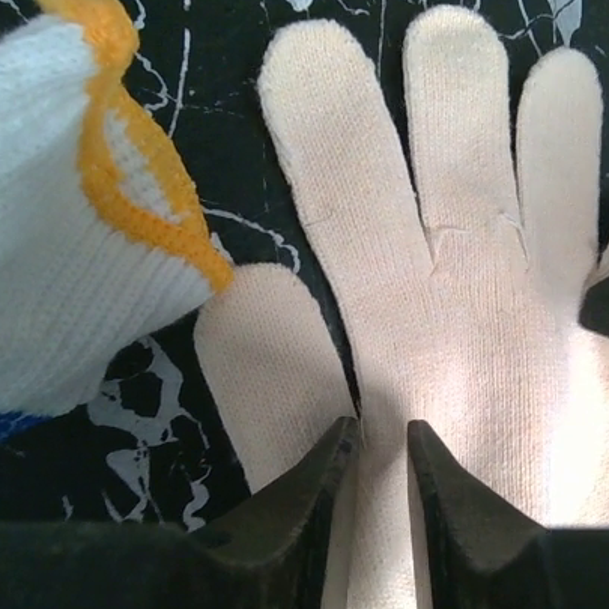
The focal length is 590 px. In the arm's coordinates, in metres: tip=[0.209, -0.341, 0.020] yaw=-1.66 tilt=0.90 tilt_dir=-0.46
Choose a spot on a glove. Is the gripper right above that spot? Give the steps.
Glove: pixel (62, 244)
Spot straight below the gripper: (377, 431)
Error right in the picture: about -0.069 m
Error up in the picture: about 0.040 m
Picture right, in the arm's axes = (cos(yaw), sin(yaw)) = (cos(-1.66), sin(-1.66)) = (-0.089, -0.996)
Picture up, in the arm's axes = (-sin(yaw), cos(yaw)) = (0.996, -0.089)
Move = error right * picture right + error up * picture up = -0.069 * (-0.089, -0.996) + 0.040 * (0.996, -0.089) = (0.046, 0.065) m
Target = tip + move = (0.209, -0.341) + (0.046, 0.065) = (0.255, -0.276) m
Length of the move = sqrt(0.046^2 + 0.065^2) = 0.080 m
Lined up (within 0.02 m)? 0.080 >= 0.02, so no
